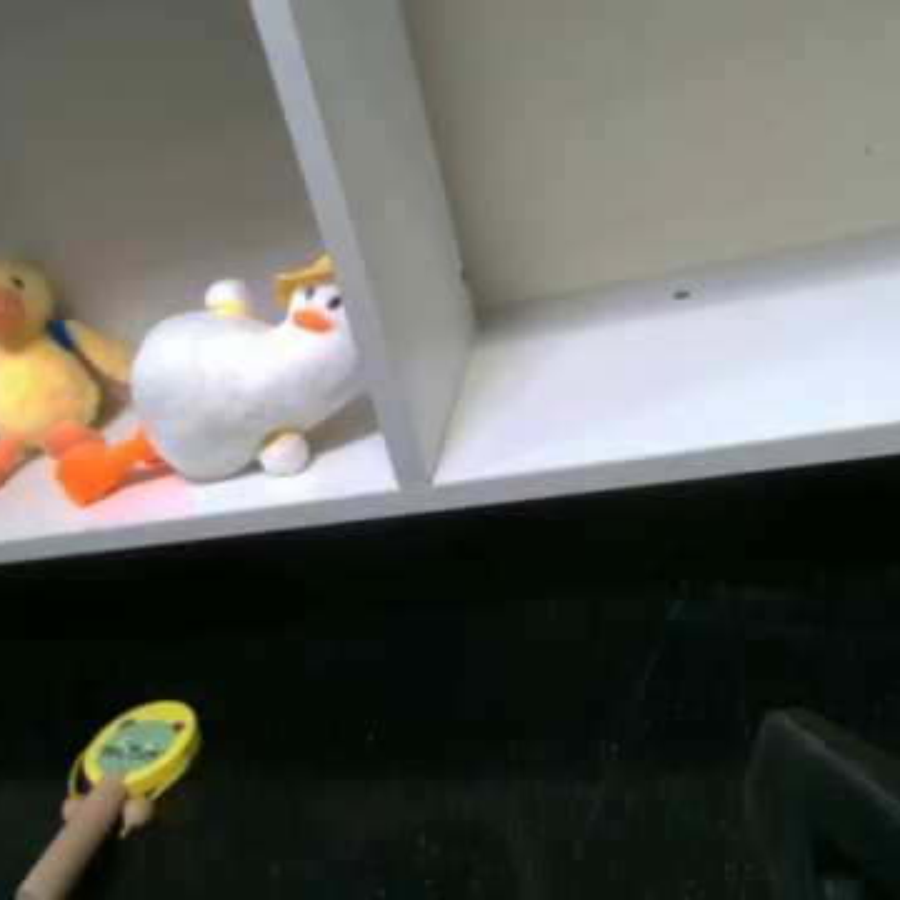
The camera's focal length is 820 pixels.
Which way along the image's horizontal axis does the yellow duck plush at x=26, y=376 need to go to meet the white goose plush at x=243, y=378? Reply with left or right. right
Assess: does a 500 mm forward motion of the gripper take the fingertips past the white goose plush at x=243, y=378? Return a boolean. true
